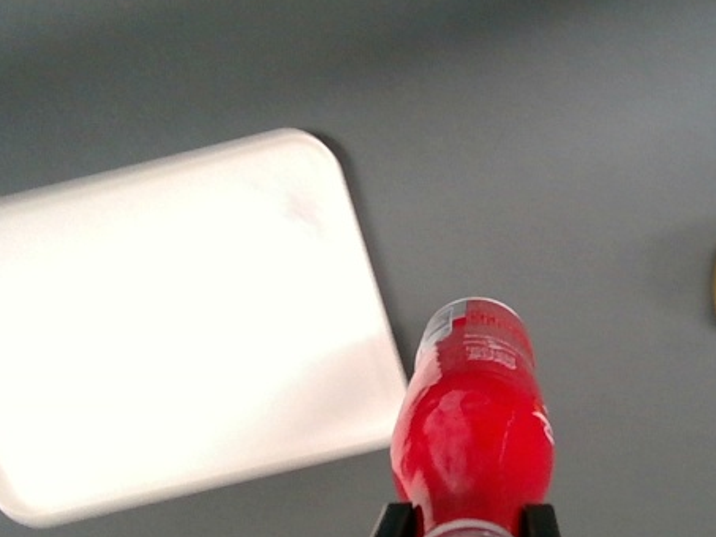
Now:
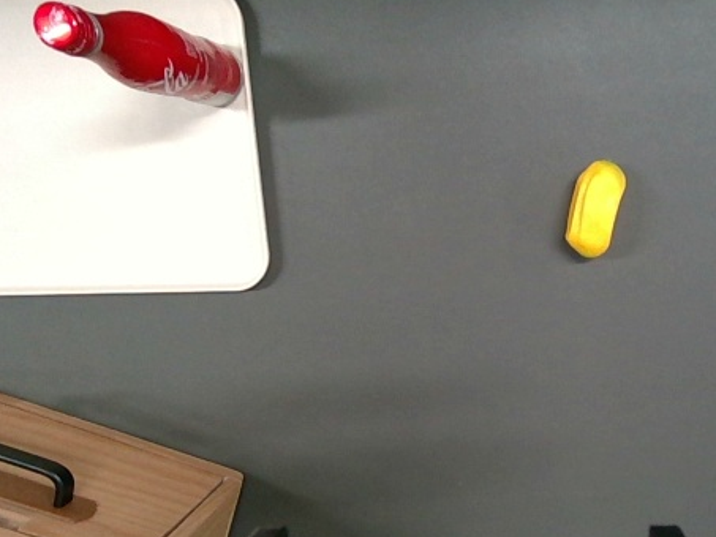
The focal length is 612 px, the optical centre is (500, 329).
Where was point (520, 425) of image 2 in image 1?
[695, 506]
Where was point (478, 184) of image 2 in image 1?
[618, 279]
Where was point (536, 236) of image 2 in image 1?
[687, 319]
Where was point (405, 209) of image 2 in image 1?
[545, 321]
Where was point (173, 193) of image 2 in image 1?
[294, 357]
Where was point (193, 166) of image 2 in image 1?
[311, 325]
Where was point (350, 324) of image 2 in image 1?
hidden
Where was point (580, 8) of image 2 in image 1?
[702, 73]
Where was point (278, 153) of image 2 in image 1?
[400, 293]
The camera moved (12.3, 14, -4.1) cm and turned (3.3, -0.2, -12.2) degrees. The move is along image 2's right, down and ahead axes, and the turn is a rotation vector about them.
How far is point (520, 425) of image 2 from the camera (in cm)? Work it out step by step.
Same point in image 1: (695, 506)
Lens distortion: small
With the camera's turn undone = (695, 506) rotated by (-3.3, 0.2, 12.2) degrees = (655, 583)
Disparity in y = 583 - 425 = 158 px
Pixels from centre = 583 - 329 = 254 px
Depth = (focal length · move down - pixels from centre · move ahead) / disparity = (612 · 14 - 254 · (-4.1)) / 158 = (8568 - (-1041.4)) / 158 = 9609.4 / 158 = 60.8 cm
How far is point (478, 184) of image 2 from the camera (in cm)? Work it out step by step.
Same point in image 1: (618, 279)
Lens distortion: small
With the camera's turn undone = (618, 279) rotated by (-3.3, 0.2, 12.2) degrees = (624, 340)
Disparity in y = 340 - 184 = 156 px
Pixels from centre = 340 - 329 = 11 px
Depth = (focal length · move down - pixels from centre · move ahead) / disparity = (612 · 14 - 11 · (-4.1)) / 156 = (8568 - (-45.1)) / 156 = 8613.1 / 156 = 55.2 cm
